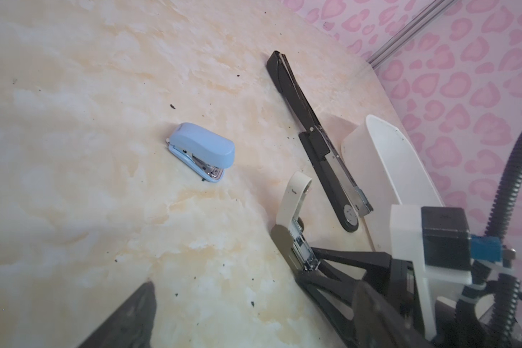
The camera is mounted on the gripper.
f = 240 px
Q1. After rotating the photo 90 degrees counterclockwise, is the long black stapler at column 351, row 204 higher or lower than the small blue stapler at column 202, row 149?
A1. higher

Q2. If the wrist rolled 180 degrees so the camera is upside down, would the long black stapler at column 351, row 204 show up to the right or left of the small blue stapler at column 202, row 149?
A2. left

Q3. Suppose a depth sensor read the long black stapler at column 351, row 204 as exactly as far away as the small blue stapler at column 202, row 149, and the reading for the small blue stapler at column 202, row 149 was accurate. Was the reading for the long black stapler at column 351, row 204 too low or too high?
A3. too low

